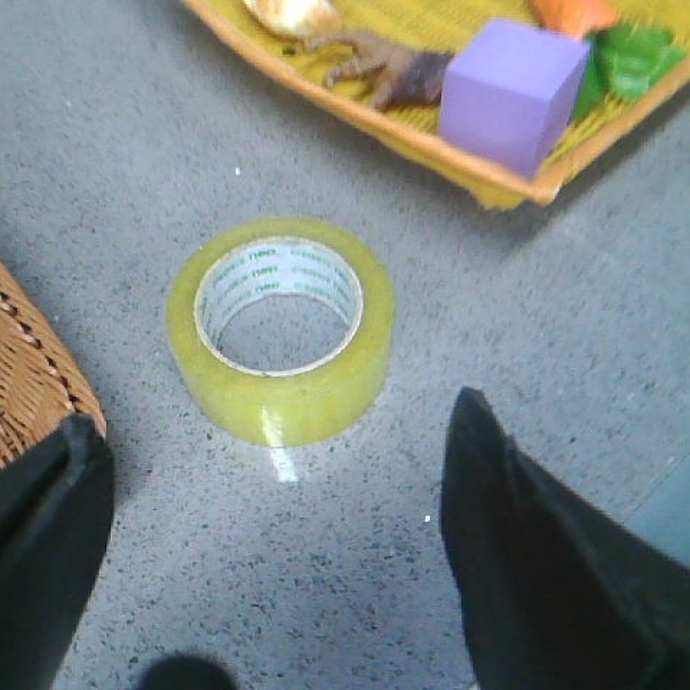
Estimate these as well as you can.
Q1. To guard the tape against a sideways collision with the purple block located at 512,82, on which side of the tape should a bumper go, left or right?
[a] right
[b] left
A1. [a]

Q2. Someone directly behind the camera, looking where it looks, wants to face the purple block located at 512,82. Should they turn left or right?
[a] right
[b] left
A2. [a]

